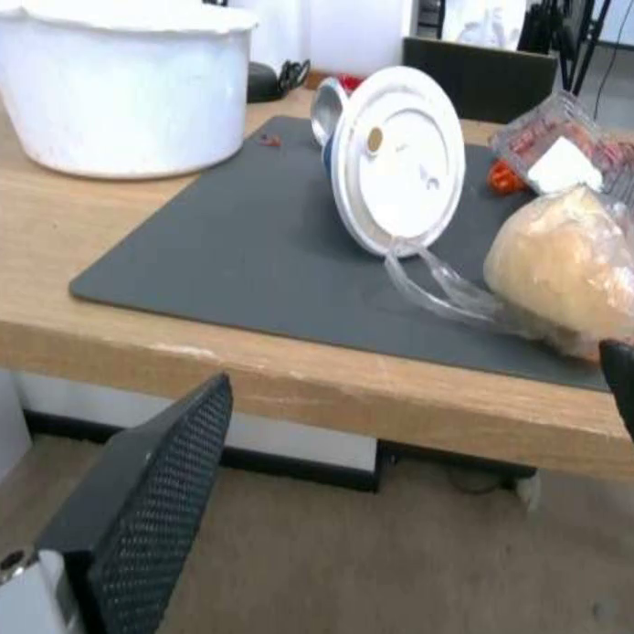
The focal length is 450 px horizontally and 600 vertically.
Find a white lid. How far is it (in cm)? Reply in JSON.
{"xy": [398, 144], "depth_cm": 27.1}
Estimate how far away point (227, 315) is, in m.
0.24
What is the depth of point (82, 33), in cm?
29.9
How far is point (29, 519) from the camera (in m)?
1.02
